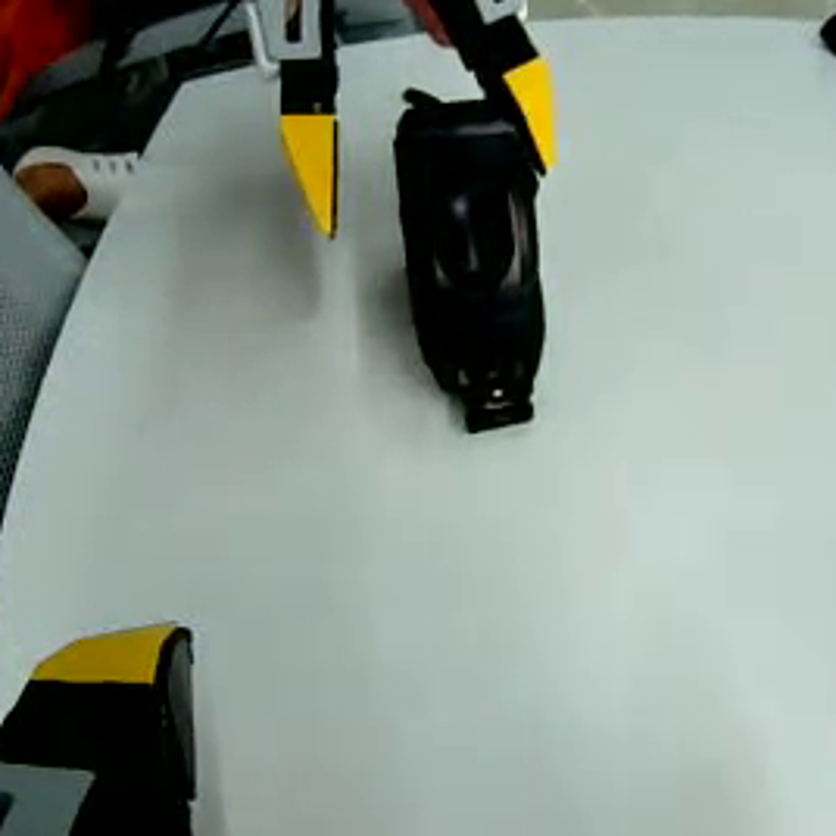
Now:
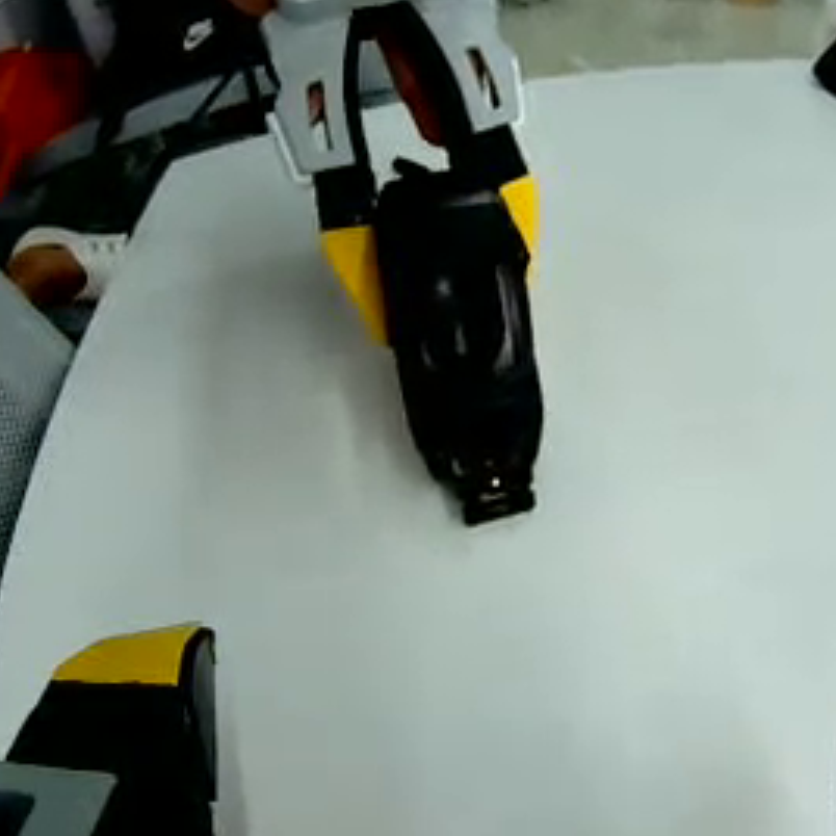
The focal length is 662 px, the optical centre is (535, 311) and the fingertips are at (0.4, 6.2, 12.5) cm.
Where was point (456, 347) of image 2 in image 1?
[469, 264]
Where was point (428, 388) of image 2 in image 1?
[438, 301]
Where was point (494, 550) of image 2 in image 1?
[492, 462]
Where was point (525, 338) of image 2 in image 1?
[532, 258]
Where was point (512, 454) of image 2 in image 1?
[515, 366]
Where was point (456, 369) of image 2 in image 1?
[467, 285]
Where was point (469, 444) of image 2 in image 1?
[474, 356]
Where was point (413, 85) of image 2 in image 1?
out of view
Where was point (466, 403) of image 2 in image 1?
[473, 317]
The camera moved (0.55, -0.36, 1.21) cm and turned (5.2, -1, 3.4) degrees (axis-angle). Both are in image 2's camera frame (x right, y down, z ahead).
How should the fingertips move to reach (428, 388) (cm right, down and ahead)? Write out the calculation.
Match in image 1: (438, 301)
Lens distortion: small
Without the rotation = (438, 301) rotated by (-5.2, 1, -3.4) degrees = (451, 367)
Disparity in x = 451 - 428 = 23 px
Pixels from centre = 451 - 535 = -84 px
Depth = (focal length × move right - pixels from centre × move ahead) / disparity = (662 × 0.55 - (-84) × 1.21) / 23 = (364.1 - (-101.64)) / 23 = 465.74 / 23 = 20.2 cm
Right of the camera = (x - centre x) × depth / focal length = (428 - 535) × 20.2 / 662 = -3.3 cm
Down from the camera = (y - centre y) × depth / focal length = (388 - 311) × 20.2 / 662 = 2.3 cm
Offset = (right, down, depth) - fingertips = (-3.3, 2.3, 20.2) - (0.4, 6.2, 12.5) = (-3.7, -3.9, 7.7) cm
Between the fingers? no
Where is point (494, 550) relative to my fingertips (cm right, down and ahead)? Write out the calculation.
Match in image 1: (492, 462)
Lens distortion: too large to triangulate
Depth by eye ≈ 19.7 cm
Right of the camera ≈ -1.3 cm
Down from the camera ≈ 7.5 cm
Offset = (right, down, depth) - fingertips = (-1.3, 7.5, 19.7) - (0.4, 6.2, 12.5) = (-1.7, 1.3, 7.2) cm
Between the fingers? no
